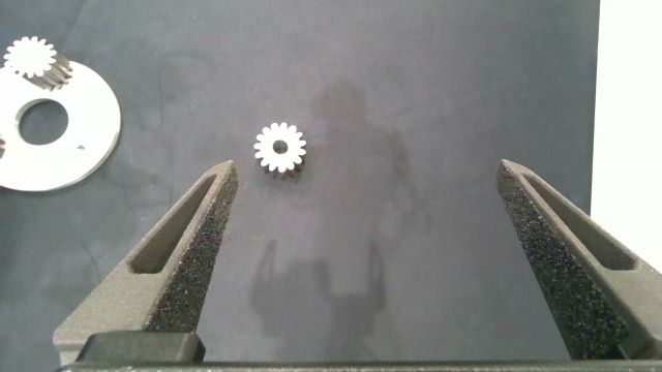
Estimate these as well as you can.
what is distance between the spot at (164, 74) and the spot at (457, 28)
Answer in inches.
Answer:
Approximately 14.1 in
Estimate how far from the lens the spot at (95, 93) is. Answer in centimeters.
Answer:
Approximately 34.8 cm
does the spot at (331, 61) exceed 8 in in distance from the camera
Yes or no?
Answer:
Yes
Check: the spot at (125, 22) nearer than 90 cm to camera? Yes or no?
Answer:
Yes
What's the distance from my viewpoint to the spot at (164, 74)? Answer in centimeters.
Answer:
Approximately 37.0 cm
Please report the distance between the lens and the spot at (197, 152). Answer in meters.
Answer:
Approximately 0.356 m
